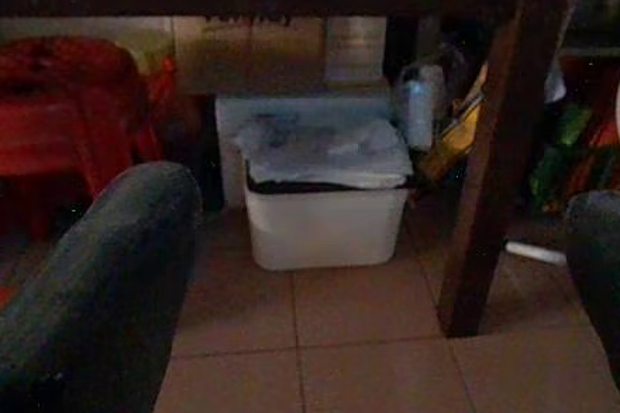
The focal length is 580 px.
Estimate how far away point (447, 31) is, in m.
1.30
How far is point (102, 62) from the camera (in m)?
0.91
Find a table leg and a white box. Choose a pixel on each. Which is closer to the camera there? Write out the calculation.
Table leg: at (527, 40), depth ≈ 71.8 cm
White box: at (305, 219), depth ≈ 109.0 cm
Comparison: 71.8 < 109.0
Answer: table leg
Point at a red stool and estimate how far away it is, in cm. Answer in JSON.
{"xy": [26, 106], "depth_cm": 80.2}
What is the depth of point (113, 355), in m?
0.07
